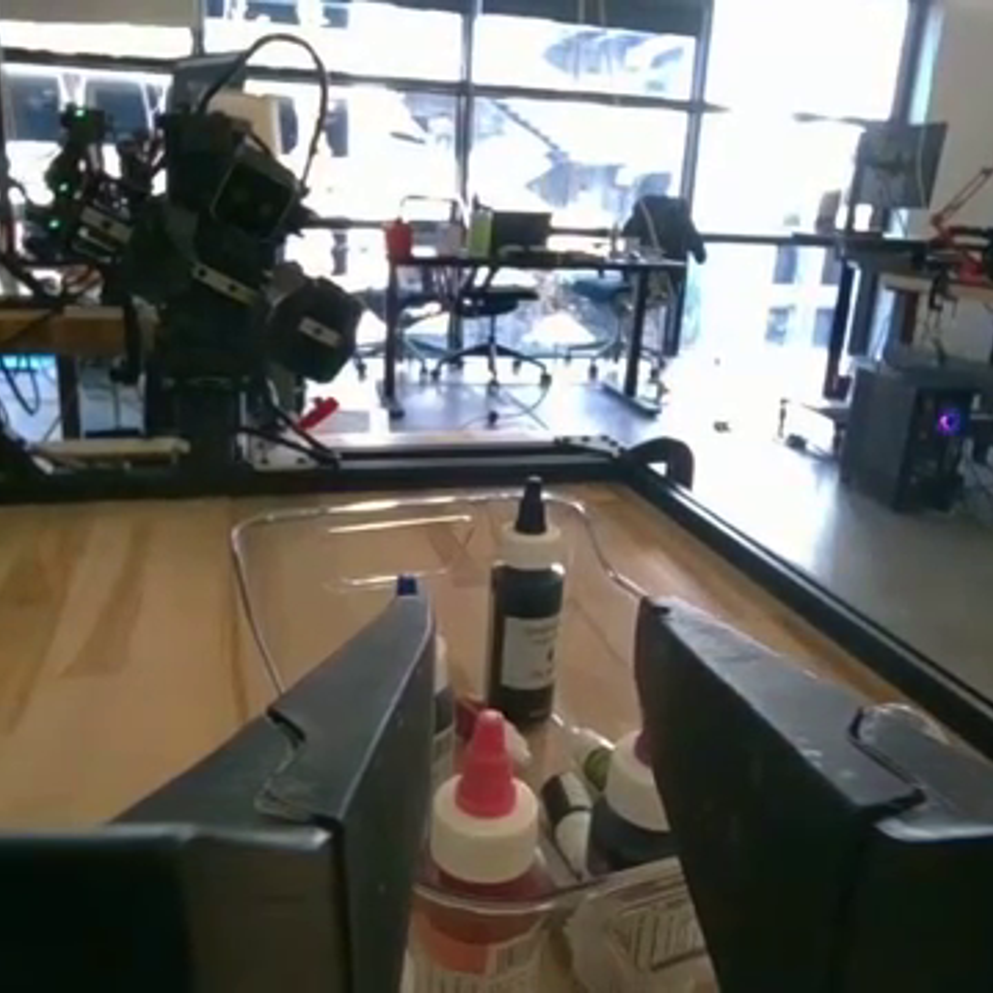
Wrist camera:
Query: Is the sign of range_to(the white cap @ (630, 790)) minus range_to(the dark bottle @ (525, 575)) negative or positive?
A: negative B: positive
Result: A
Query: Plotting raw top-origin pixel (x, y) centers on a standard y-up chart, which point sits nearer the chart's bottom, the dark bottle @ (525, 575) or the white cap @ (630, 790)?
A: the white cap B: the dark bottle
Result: B
